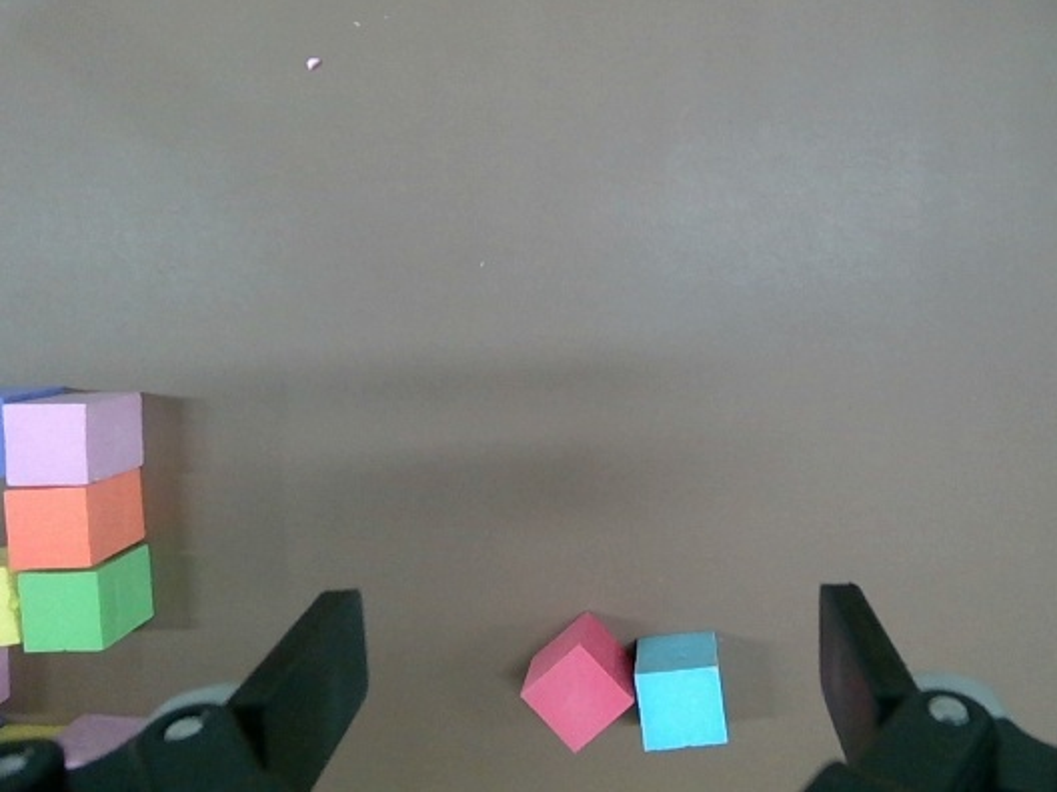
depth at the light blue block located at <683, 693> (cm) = 56.0
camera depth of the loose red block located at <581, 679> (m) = 0.558
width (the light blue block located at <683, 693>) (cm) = 6.3
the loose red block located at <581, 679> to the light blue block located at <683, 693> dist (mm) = 75
